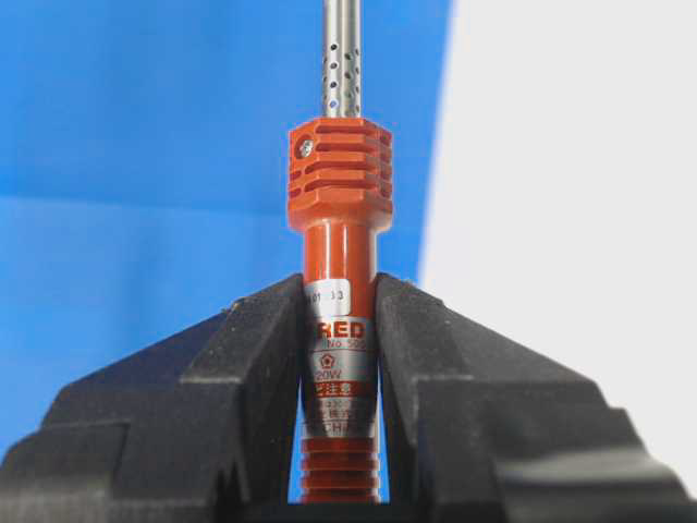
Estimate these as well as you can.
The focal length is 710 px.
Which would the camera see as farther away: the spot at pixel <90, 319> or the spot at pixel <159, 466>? I'd go with the spot at pixel <90, 319>.
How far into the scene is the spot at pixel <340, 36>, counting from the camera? Depth: 15.9 cm.
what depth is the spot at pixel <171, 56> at 28.7 cm or so.
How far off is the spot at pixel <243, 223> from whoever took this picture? It's roughly 27.6 cm from the lens.
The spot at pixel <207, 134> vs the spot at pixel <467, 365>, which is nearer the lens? The spot at pixel <467, 365>, by the look of it.
